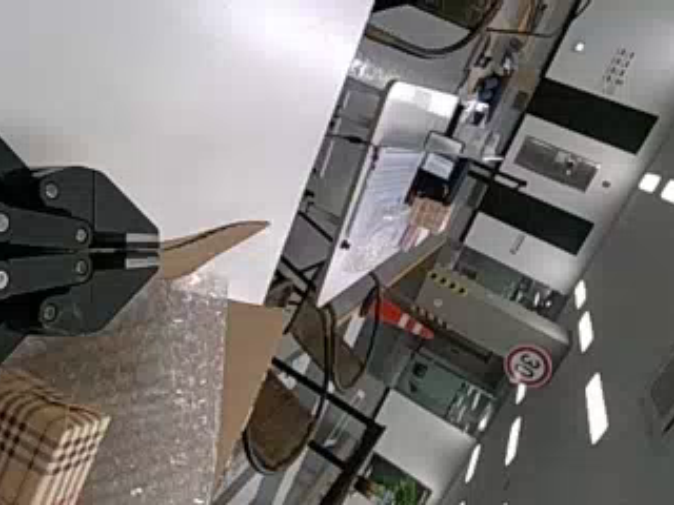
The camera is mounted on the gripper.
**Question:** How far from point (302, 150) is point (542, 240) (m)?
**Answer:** 10.36 meters

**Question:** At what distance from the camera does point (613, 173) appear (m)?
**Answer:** 9.00 meters

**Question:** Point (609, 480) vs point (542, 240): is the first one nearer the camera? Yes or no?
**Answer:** Yes

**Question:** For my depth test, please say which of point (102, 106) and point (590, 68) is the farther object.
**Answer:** Point (590, 68)

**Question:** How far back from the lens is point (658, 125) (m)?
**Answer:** 8.50 meters

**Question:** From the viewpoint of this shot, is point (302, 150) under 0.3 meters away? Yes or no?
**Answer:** No

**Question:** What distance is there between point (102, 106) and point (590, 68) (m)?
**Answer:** 10.59 meters

